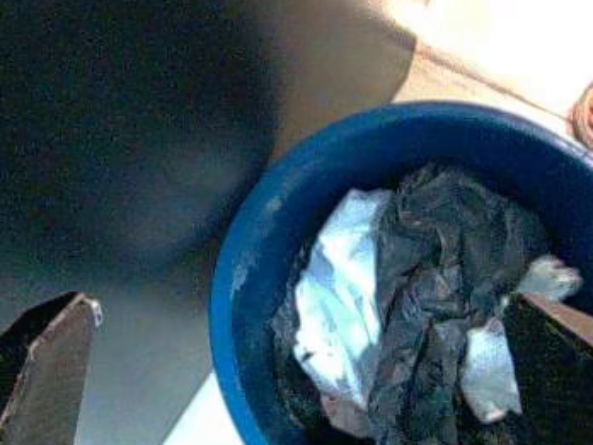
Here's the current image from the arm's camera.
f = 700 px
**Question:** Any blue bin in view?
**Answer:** yes

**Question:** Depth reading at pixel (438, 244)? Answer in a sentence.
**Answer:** Along the camera's viewing axis, pixel (438, 244) is 0.529 metres out.

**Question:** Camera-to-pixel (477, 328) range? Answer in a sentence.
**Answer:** Looking through the camera, pixel (477, 328) is about 0.512 metres away.

